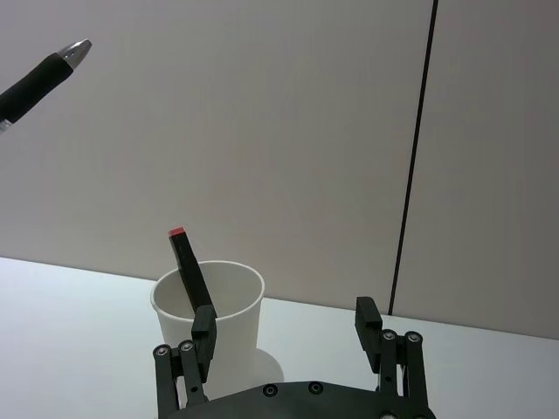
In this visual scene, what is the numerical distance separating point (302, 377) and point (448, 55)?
333 millimetres

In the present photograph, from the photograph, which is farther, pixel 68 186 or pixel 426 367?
pixel 68 186

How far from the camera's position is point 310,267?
42.7 cm

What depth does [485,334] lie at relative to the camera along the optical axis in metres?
0.384

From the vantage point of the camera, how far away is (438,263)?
1.266 ft

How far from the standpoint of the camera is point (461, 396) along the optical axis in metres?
0.303

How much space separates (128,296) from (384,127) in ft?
1.235

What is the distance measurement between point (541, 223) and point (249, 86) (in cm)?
33.2

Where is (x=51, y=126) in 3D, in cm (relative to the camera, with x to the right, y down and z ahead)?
(-29.2, -10.9, 44.1)

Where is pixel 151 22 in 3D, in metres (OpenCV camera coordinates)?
(-0.134, -0.201, 0.365)

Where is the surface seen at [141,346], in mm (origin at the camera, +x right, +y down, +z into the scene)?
(-146, 148, 370)

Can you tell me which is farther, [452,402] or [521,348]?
[521,348]

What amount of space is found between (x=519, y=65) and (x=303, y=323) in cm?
33.3

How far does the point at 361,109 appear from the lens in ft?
1.139

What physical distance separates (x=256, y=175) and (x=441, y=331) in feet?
0.915

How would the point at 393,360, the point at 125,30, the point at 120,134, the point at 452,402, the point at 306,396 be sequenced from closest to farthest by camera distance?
the point at 306,396, the point at 393,360, the point at 452,402, the point at 125,30, the point at 120,134

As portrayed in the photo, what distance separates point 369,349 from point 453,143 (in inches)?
10.61

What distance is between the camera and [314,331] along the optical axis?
0.388 metres

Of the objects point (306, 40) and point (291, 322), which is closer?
point (306, 40)

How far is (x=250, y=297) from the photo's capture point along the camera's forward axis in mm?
295

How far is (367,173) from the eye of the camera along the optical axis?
0.369 meters

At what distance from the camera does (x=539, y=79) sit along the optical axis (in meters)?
0.302

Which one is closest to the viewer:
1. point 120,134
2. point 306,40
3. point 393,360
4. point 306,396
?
point 306,396
